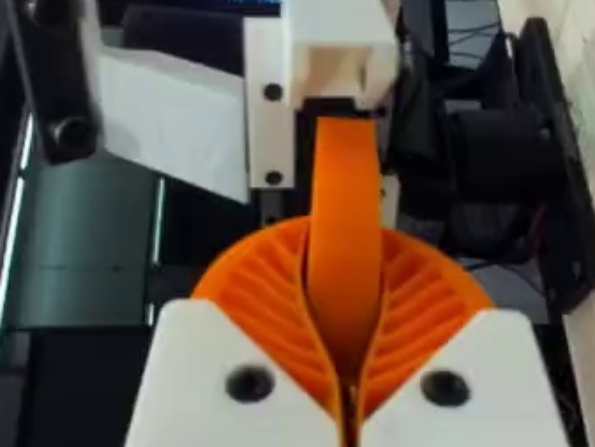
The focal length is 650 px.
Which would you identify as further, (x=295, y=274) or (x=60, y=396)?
(x=60, y=396)

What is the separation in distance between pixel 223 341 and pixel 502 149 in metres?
0.333

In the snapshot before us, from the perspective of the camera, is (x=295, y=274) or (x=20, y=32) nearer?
(x=295, y=274)

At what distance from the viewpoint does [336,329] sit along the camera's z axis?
0.131 m

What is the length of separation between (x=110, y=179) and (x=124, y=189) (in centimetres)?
10.6

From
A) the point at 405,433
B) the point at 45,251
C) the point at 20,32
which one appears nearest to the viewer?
the point at 405,433

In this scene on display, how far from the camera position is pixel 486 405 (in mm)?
103

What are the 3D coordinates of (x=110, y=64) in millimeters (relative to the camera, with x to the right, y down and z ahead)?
(-88, -75, 307)

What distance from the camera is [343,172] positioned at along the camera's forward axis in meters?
0.152

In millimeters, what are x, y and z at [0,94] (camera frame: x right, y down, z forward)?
(-1271, -555, 2830)

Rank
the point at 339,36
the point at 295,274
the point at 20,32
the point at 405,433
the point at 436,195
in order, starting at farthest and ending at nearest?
the point at 436,195 > the point at 20,32 > the point at 339,36 > the point at 295,274 > the point at 405,433

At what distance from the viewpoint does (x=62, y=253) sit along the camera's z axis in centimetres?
365.4

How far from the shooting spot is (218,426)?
103 mm

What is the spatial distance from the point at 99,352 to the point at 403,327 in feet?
6.334

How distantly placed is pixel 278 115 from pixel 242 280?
13.8cm

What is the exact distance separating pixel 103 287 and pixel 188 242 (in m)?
0.644

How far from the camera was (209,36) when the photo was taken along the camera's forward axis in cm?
33.0

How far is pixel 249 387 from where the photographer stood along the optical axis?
4.45 inches

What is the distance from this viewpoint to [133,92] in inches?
12.05

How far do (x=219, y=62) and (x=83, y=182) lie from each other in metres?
3.712

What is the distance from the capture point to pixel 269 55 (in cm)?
25.0

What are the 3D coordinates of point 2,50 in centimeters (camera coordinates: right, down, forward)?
(-125.6, -74.1, 280.9)

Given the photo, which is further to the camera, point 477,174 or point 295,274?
point 477,174
